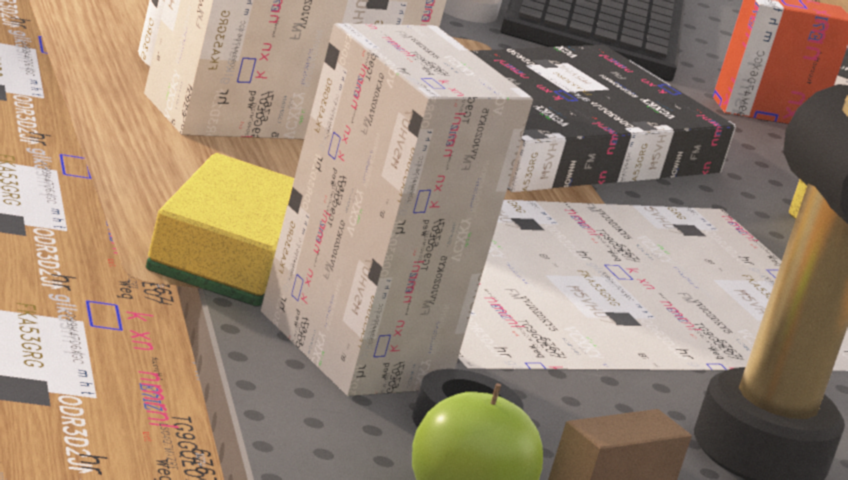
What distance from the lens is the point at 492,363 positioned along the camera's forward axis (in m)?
1.41

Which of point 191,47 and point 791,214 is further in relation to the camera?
point 791,214

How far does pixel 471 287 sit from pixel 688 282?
0.894 ft

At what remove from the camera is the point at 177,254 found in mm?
1398

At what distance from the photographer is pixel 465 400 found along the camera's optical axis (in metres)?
1.24

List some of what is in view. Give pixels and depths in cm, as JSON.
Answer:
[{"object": "sponge", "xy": [222, 229], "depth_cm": 139.0}]

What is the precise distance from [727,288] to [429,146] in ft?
1.19

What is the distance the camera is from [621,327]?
1495 mm

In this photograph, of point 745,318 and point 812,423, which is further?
point 745,318

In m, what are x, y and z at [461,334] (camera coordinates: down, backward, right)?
(0.048, -1.355, 0.019)

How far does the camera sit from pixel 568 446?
1259 millimetres

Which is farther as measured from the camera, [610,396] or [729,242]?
[729,242]

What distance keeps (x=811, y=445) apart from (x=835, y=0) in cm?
347.2

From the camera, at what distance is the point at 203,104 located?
5.203 ft

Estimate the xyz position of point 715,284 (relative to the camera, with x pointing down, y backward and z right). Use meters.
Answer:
(0.027, -1.588, 0.175)

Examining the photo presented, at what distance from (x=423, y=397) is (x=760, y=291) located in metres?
0.35

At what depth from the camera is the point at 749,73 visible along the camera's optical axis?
187.2 cm

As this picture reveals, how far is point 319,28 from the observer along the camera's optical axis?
5.247 feet
